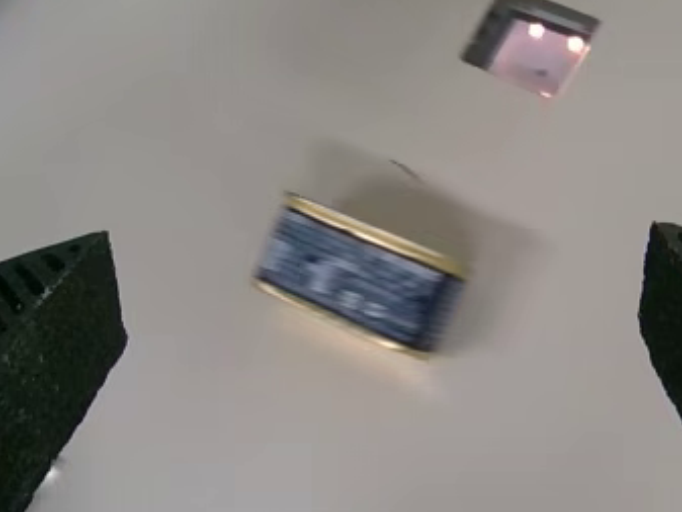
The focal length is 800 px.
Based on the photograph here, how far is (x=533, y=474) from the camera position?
372 millimetres

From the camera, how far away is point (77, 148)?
0.52m

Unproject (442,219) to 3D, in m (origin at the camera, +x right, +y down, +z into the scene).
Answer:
(0.054, -0.019, 0.419)

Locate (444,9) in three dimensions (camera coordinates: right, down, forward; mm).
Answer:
(59, -141, 449)

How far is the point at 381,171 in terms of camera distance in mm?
439

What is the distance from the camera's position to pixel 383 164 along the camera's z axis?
44.0 cm

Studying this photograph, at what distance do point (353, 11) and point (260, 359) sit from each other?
0.21m

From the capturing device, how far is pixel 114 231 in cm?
49.8

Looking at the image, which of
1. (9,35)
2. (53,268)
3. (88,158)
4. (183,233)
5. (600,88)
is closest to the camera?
(53,268)

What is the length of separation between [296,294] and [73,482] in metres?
0.19

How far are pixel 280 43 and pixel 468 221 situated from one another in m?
0.17

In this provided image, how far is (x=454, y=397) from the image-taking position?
0.40 metres

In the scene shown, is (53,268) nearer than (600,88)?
Yes

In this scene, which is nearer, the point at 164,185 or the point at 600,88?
the point at 600,88

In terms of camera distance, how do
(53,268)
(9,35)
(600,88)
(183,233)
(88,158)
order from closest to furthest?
(53,268), (600,88), (183,233), (88,158), (9,35)

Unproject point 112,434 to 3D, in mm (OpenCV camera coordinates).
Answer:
(-128, 101, 464)

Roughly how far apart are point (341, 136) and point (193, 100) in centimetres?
10.4

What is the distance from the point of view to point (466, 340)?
39.8 centimetres

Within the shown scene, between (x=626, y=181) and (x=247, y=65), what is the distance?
237 millimetres

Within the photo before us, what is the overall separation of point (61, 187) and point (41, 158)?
1.10 inches

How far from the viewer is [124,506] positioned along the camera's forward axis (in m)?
0.45

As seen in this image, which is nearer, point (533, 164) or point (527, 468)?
point (527, 468)

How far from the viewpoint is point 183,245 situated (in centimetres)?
47.6
